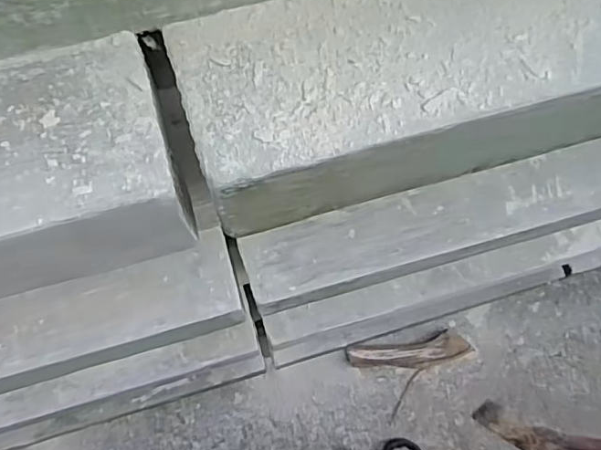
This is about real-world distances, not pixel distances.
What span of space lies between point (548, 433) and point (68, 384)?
60.5cm

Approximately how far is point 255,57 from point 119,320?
32.3 centimetres

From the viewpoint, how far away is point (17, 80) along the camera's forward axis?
255 millimetres

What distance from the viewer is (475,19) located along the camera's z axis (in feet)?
0.871

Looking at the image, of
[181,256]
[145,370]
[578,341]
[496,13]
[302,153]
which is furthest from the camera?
[578,341]

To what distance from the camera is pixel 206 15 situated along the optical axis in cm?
26.5

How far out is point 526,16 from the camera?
266 millimetres

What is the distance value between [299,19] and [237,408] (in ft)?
4.475

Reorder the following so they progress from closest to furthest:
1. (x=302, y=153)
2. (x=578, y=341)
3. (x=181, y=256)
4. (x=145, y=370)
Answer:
(x=302, y=153), (x=181, y=256), (x=145, y=370), (x=578, y=341)

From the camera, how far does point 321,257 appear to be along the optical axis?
1.690 ft

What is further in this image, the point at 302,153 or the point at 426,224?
the point at 426,224

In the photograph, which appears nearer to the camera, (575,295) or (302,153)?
(302,153)

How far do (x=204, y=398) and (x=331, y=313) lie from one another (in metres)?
0.848

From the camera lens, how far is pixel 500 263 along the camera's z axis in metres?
0.803

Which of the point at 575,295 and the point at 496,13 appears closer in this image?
the point at 496,13

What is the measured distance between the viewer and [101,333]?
496 mm

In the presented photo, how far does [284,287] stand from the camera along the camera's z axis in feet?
1.667

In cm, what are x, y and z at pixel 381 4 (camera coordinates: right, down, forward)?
(3.9, -10.7, 26.9)

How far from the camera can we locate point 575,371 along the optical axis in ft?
4.918

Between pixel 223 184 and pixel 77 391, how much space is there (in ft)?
2.041

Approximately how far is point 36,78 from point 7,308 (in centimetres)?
31.3

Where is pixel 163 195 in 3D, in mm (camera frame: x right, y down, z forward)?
(-59, -13, 239)

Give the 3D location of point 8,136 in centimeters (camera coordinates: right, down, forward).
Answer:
(-12.7, -3.9, 24.6)
